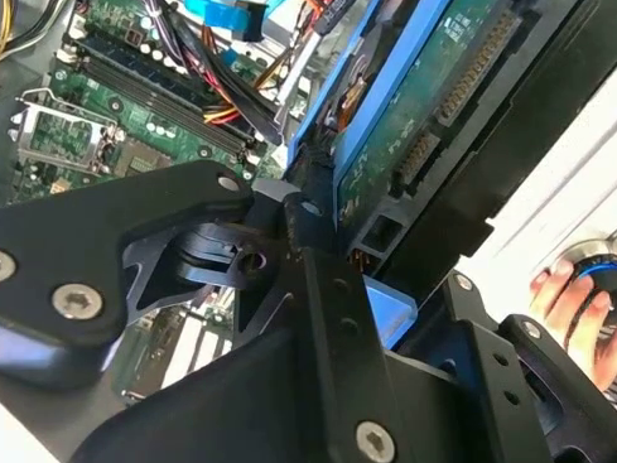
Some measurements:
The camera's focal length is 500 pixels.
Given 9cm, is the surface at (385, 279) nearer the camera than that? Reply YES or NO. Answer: NO
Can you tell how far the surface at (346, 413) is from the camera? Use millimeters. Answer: roughly 64mm
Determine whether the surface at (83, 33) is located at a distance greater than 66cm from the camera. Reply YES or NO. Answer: NO
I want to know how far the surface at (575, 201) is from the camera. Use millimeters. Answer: roughly 433mm
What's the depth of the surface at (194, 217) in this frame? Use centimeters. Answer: roughly 10cm
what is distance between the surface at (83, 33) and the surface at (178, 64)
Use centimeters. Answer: roughly 8cm
